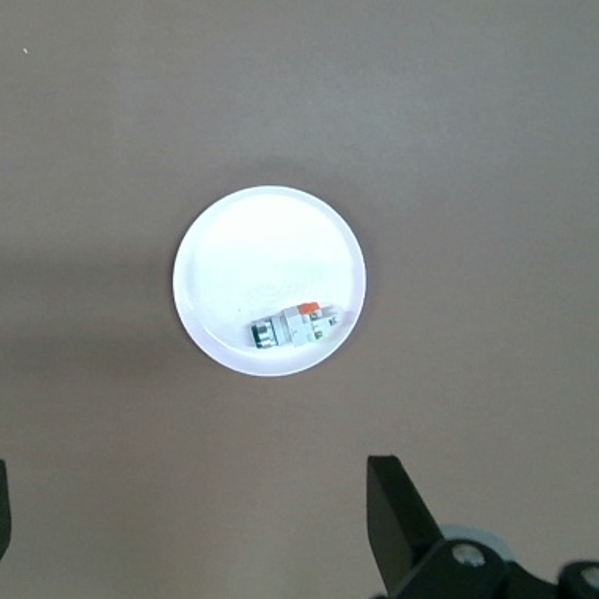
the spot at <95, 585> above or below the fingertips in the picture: below
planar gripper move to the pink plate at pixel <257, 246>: 1.7 in right, then 0.4 in up
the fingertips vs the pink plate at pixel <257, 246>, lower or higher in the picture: lower
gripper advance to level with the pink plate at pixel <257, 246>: 17.1 in
